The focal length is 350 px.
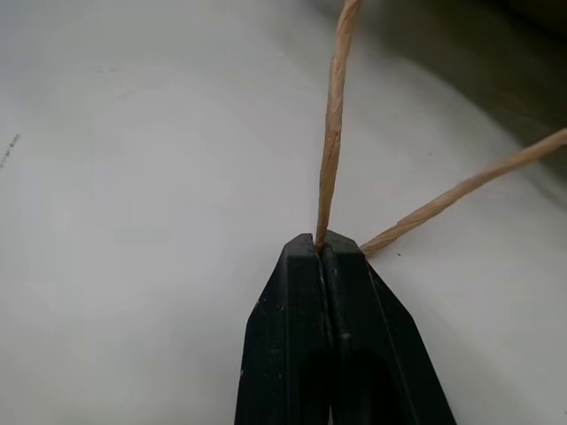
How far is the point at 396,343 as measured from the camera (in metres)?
0.060

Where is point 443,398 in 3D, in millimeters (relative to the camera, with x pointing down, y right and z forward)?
(30, 26, 55)

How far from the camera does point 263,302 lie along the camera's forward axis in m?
0.070

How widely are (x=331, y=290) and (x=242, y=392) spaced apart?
0.081 feet

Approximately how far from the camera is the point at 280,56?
13.6 cm

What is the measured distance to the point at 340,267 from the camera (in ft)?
0.238

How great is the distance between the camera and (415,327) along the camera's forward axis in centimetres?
6.4

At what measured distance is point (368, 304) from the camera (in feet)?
0.215

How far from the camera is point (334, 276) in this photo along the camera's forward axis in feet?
0.232

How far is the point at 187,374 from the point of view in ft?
0.278

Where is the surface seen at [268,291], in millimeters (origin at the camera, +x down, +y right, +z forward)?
(16, -2, 72)

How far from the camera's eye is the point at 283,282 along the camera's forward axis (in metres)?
0.070

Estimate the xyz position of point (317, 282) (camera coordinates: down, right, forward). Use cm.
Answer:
(1.4, 0.8, 7.0)
